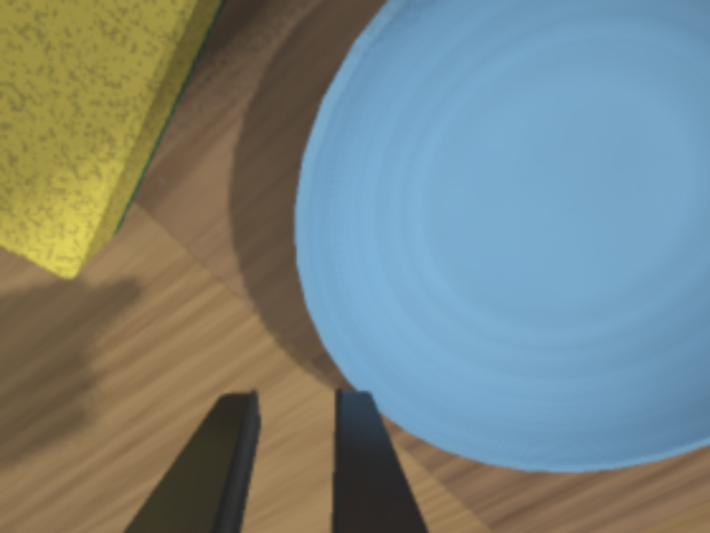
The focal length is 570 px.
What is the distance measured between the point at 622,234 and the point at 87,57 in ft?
0.552

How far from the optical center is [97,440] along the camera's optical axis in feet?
0.828

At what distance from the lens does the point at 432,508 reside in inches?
10.49

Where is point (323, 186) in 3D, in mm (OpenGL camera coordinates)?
(-9, 22, -160)

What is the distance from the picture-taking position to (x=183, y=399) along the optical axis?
24.0 centimetres

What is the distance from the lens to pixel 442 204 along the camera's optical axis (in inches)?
7.48

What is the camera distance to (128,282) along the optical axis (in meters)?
0.215

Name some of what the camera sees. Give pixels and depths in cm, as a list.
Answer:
- bowl [640,158]: 18.2 cm
- sponge [26,29]: 13.8 cm

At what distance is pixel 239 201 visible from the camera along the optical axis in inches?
7.72

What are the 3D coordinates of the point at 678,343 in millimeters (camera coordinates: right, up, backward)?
(114, -27, -201)

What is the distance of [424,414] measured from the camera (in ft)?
0.638

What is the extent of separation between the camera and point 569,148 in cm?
18.1
